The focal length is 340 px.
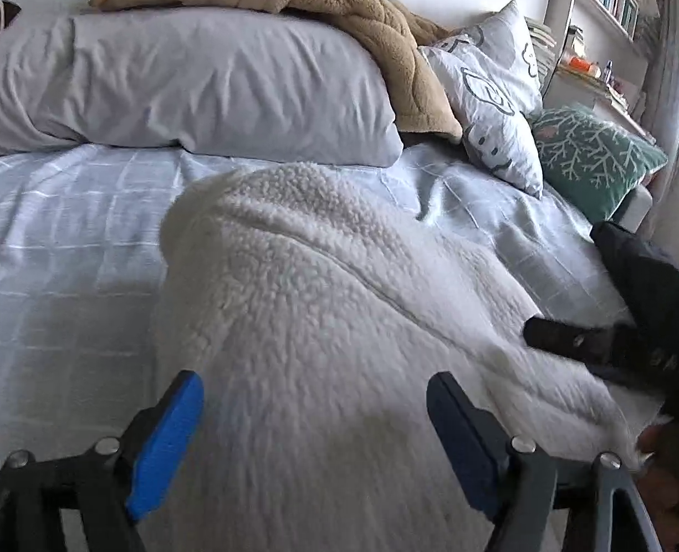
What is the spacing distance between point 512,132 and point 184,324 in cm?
71.3

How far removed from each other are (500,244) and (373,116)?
0.857 feet

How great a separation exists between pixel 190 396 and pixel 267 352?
0.03m

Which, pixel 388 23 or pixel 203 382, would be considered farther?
pixel 388 23

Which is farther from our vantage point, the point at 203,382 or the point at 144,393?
the point at 144,393

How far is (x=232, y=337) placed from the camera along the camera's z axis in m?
0.12

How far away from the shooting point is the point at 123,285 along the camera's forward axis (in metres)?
0.24

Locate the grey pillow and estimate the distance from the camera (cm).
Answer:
[173, 86], 38.2 cm

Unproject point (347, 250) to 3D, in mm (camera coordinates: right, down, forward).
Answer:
(4, -12, 161)

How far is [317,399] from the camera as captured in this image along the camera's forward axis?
0.363ft

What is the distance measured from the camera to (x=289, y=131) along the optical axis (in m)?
0.46

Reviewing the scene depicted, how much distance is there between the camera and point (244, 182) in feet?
0.61

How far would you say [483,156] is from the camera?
61.5cm

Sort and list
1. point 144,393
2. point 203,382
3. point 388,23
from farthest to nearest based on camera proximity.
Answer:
point 388,23 → point 144,393 → point 203,382

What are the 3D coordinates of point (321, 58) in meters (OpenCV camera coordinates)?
(-0.021, -0.317, 0.422)

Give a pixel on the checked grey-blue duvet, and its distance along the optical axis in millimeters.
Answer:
(40, 281), 225 millimeters

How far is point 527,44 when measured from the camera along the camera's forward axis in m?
0.73

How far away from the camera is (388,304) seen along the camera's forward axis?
14.8cm

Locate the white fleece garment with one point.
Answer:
[328,325]

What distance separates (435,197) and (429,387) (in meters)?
0.43
